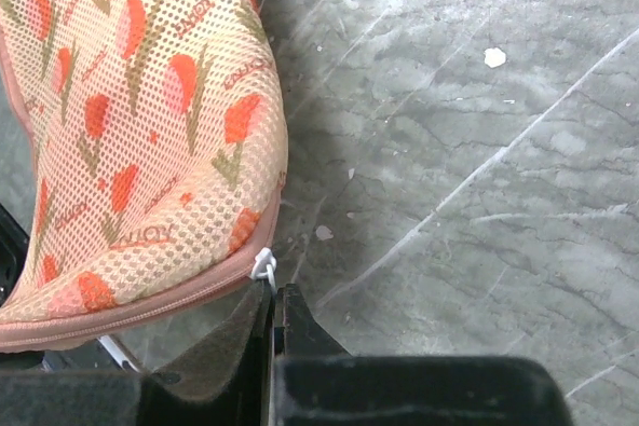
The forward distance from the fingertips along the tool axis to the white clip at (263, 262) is 9 mm.
